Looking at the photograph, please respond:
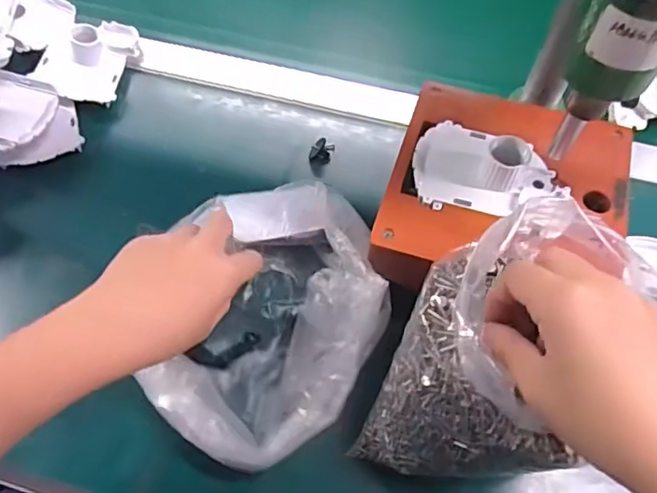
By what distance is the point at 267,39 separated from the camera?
2340 millimetres

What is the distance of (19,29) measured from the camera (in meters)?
0.491

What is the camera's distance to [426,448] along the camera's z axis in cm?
30.2

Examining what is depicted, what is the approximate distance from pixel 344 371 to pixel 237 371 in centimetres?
7.7

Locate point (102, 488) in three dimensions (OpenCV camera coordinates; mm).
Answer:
(-134, 143, 331)

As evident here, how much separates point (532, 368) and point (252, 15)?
230.2cm

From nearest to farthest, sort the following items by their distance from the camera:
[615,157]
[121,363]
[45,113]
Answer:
[121,363] < [615,157] < [45,113]

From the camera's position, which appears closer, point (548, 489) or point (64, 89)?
point (548, 489)

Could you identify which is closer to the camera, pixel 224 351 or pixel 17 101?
pixel 224 351

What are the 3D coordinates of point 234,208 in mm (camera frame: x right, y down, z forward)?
(-67, -27, 402)

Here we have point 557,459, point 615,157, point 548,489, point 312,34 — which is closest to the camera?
point 557,459

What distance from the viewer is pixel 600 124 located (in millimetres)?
398

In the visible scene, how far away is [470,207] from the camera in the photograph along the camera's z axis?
0.355 metres

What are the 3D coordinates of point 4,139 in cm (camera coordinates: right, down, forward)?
(-24.3, -8.0, 42.1)

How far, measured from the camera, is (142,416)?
0.346 m

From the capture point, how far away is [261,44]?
238.8 cm

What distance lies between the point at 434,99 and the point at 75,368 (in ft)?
0.946

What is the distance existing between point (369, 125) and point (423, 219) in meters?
0.160

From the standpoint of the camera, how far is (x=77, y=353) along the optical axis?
0.276 m

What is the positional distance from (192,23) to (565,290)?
2.317m

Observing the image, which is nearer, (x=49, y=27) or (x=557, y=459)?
(x=557, y=459)

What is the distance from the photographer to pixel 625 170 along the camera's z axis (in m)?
0.370

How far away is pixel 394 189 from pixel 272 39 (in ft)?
7.068
